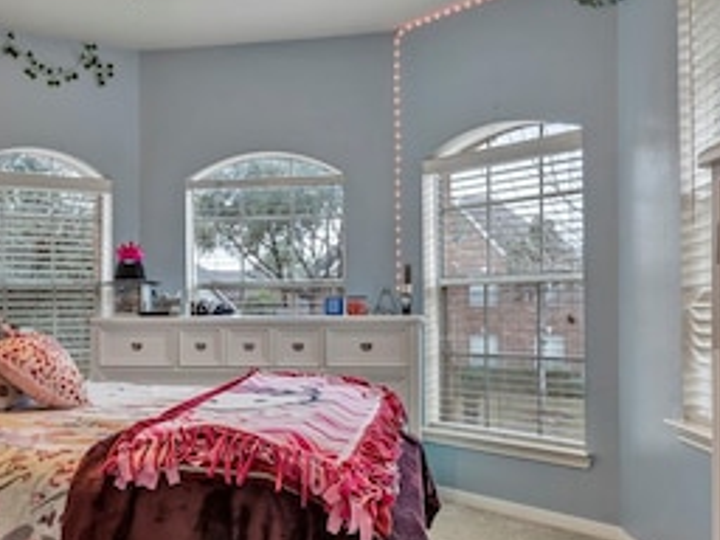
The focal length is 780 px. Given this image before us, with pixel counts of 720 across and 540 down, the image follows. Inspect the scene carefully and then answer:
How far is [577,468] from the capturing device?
3.95 meters

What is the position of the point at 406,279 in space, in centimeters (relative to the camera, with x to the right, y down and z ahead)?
(22, 6, 455)

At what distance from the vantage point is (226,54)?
4.67 meters

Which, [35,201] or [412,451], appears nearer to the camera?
[412,451]

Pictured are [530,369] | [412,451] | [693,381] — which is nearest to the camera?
[412,451]

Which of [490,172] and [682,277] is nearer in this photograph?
[682,277]

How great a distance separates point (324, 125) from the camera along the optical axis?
15.3 ft

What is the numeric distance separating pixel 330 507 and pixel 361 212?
331 centimetres

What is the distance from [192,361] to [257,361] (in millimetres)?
358

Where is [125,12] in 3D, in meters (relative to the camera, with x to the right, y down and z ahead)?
(-1.25, -1.36, 4.01)

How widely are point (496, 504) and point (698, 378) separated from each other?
4.70 feet

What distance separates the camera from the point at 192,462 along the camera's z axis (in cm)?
149

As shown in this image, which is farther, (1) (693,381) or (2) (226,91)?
(2) (226,91)

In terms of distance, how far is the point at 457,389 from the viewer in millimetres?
4478

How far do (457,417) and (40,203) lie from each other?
2634 millimetres

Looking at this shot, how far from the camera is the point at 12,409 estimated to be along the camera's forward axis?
225 cm

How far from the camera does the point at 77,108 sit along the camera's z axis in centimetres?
440

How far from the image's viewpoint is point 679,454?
128 inches

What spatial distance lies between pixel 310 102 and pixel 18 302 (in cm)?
207

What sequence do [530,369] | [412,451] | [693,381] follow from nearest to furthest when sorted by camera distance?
[412,451]
[693,381]
[530,369]

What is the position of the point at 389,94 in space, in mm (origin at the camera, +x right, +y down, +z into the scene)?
(122, -990, 4642)

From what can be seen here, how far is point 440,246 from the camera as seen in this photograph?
4558 millimetres

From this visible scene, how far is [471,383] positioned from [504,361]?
9.5 inches
